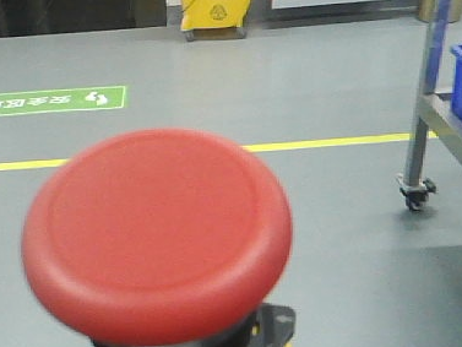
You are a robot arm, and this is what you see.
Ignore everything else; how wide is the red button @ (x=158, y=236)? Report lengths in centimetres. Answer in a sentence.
The real-world width of the red button @ (x=158, y=236) is close to 4.0 centimetres.

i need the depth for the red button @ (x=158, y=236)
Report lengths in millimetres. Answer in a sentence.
The red button @ (x=158, y=236) is at a depth of 88 millimetres.

